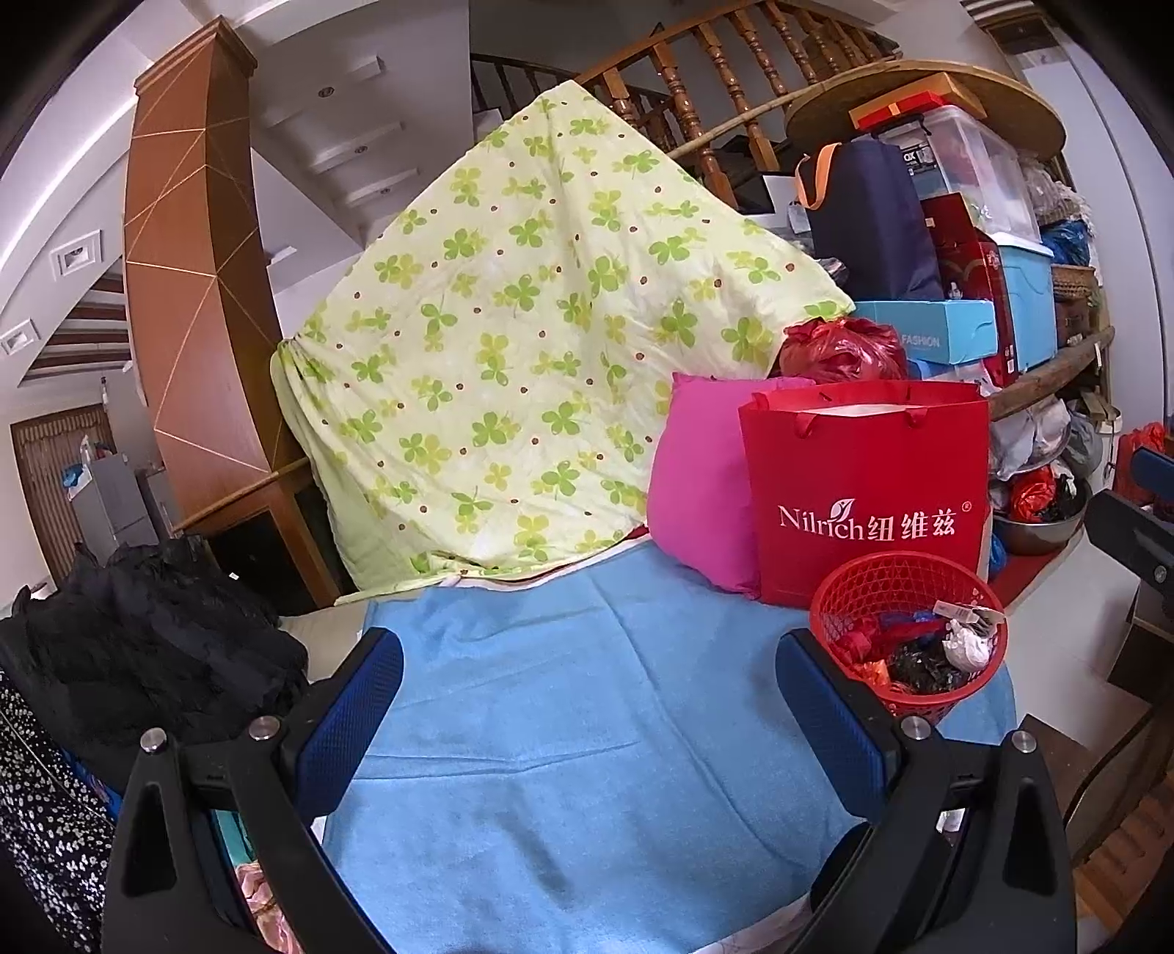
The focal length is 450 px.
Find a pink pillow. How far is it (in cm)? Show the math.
Position in the image: (698, 492)
Edge pixels: (694, 568), (742, 379)
Size in pixels = sqrt((742 - 694)^2 + (568 - 379)^2) = 195 px
Real size ≈ 35.2 cm
Depth = focal length * real size / size in pixels = 450 * 35.2 / 195 = 81.2 cm
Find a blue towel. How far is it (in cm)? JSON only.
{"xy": [588, 766], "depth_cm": 49.3}
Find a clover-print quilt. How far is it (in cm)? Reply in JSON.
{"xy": [475, 395], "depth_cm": 118.0}
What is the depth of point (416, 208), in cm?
104.6
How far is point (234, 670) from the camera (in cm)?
54.0
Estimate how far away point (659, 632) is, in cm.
70.8
